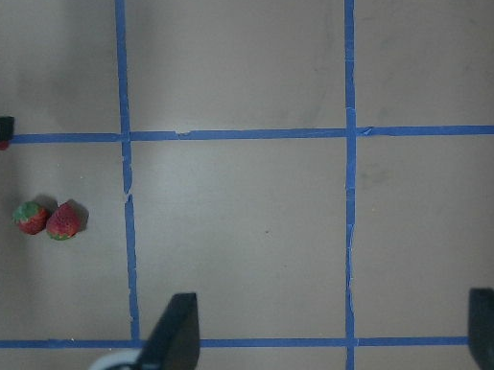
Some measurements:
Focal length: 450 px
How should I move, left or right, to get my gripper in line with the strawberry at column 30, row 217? For the strawberry at column 30, row 217, it's left.
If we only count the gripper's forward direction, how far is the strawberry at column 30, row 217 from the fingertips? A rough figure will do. 29 centimeters ahead.
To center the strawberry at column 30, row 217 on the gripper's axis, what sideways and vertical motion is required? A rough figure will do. It's 29 centimeters to the left and 5 centimeters down.
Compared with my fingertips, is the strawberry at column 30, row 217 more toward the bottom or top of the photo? The strawberry at column 30, row 217 is closer to the top edge than the fingertips.
